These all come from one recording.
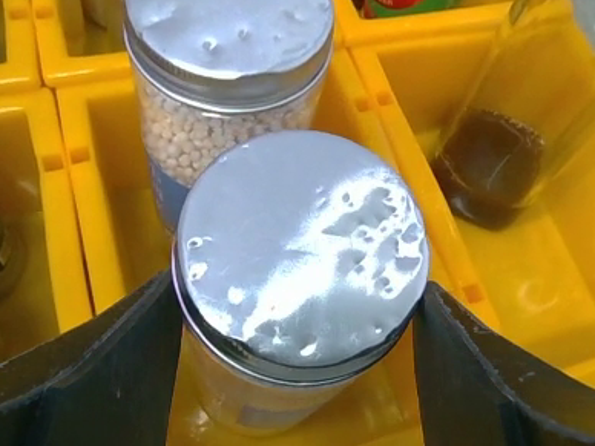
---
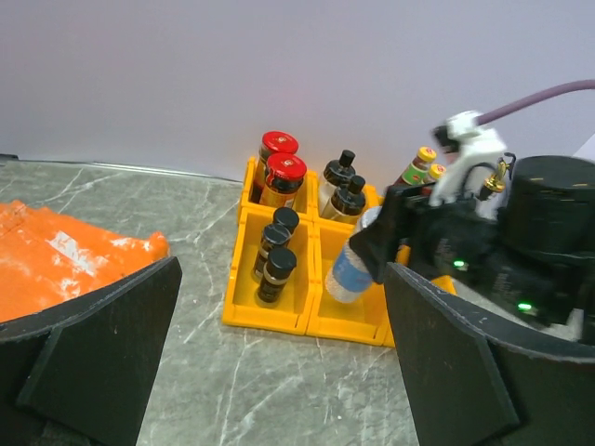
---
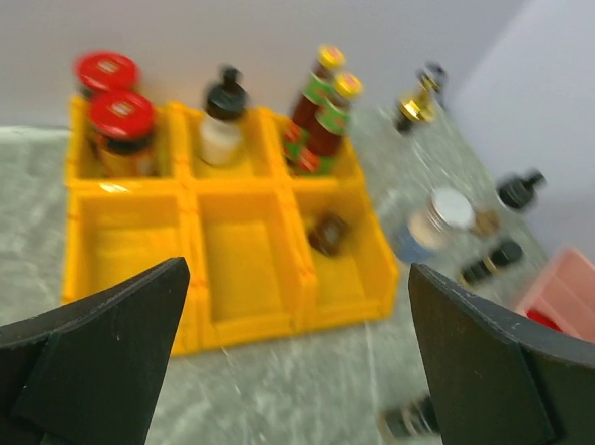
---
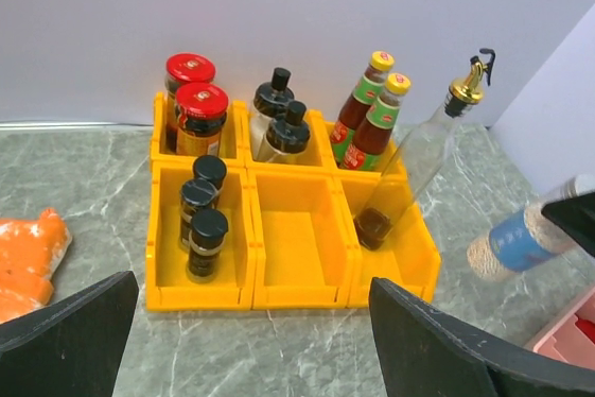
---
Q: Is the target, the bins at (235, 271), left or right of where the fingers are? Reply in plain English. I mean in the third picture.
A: Left, I think.
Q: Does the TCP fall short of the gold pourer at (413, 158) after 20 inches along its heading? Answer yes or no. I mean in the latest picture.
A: no
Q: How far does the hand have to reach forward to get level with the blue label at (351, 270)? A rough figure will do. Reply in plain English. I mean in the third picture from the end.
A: The blue label at (351, 270) is 7 inches ahead.
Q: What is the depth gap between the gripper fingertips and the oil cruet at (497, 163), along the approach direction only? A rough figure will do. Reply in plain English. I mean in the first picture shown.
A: 4 inches in the pointing direction.
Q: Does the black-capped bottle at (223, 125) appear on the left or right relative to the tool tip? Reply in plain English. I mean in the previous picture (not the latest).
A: Easy: left.
